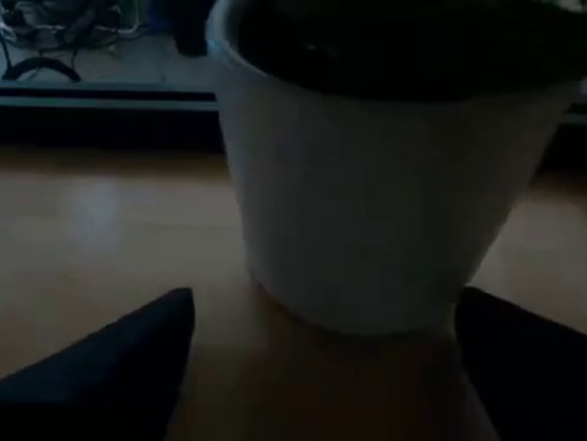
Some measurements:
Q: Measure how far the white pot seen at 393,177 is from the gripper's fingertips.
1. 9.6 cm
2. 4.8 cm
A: 2
